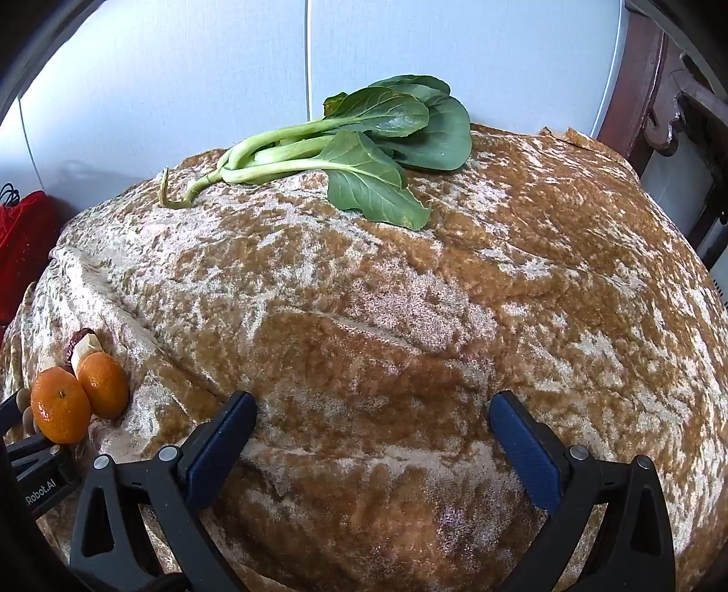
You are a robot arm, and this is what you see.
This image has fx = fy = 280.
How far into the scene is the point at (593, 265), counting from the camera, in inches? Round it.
Close to 5 in.

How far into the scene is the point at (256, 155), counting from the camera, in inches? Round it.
Close to 7 in.

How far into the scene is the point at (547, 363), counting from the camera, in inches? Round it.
Close to 4 in.

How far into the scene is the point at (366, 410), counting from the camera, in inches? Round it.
Close to 4 in.

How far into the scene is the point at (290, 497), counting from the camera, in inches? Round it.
Close to 3 in.

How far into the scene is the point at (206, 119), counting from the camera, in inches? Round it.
Close to 8 in.

